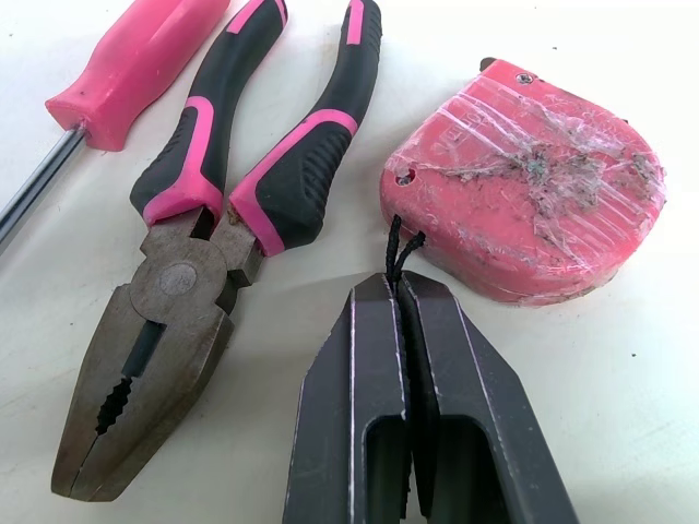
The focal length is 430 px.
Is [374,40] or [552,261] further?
[374,40]

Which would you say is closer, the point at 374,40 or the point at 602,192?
the point at 602,192

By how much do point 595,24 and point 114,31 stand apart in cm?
16.3

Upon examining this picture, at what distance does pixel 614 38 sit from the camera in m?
0.15

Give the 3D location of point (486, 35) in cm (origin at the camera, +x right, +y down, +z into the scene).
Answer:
(4.8, -8.0, 15.0)

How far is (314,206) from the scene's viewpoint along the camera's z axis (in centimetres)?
10.0

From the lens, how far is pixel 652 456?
8.0 centimetres

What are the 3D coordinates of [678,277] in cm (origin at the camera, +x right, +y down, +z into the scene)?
(7.7, 0.4, 10.0)

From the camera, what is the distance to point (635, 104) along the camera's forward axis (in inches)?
5.10

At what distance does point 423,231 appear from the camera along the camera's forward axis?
0.10m

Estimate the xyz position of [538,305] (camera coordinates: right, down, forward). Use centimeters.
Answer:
(4.2, 0.9, 9.5)

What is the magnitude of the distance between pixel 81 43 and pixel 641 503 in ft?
0.74

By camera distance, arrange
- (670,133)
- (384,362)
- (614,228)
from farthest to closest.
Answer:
(670,133), (614,228), (384,362)

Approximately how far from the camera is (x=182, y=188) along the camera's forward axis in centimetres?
10.0

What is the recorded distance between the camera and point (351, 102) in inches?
4.64

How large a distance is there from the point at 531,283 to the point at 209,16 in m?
0.14

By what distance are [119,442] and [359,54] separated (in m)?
0.12

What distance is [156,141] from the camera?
0.441 ft

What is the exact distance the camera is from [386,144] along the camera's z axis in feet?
0.41

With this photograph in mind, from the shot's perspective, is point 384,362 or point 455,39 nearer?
point 384,362

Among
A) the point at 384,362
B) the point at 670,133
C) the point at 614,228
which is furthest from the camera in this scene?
the point at 670,133

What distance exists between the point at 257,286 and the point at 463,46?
110 mm

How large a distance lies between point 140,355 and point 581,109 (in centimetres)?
11.4
